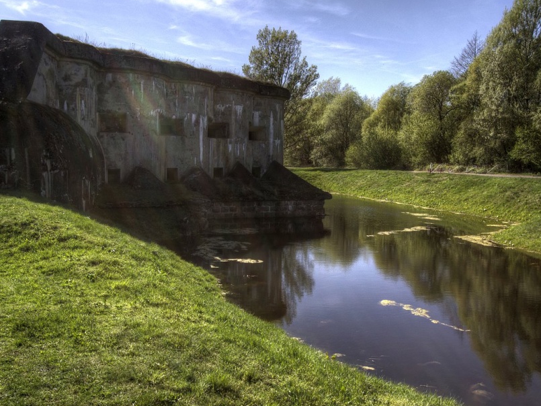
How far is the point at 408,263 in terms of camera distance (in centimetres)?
1566

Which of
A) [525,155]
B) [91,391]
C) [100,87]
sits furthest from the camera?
[525,155]

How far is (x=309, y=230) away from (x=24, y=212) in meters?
14.4

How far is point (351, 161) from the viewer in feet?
174

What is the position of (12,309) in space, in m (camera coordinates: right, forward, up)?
(-3.62, 6.16, -1.49)

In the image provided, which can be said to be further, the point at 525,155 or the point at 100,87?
the point at 525,155

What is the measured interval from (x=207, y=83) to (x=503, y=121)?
75.6 feet

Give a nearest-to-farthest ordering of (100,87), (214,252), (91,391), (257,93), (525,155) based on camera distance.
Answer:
(91,391) → (214,252) → (100,87) → (257,93) → (525,155)

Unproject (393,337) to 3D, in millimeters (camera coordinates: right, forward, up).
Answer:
(2514, 9299, -2747)

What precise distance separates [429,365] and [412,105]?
146 ft

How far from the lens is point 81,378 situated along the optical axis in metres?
4.96

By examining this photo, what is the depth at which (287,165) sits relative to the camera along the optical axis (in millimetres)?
63251

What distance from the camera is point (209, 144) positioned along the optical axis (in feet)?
77.3

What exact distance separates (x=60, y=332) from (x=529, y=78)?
115ft

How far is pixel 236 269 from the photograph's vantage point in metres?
13.8

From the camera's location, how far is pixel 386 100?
55.5 metres

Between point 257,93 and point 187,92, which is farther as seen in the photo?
point 257,93

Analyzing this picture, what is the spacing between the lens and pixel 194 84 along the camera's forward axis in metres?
21.9

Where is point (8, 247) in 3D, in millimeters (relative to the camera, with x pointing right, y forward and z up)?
(-5079, 8508, -865)

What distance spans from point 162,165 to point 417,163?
3177 centimetres

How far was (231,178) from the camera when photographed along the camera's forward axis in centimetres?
2448

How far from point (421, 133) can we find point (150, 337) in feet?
139

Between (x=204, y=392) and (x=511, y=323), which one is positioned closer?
(x=204, y=392)
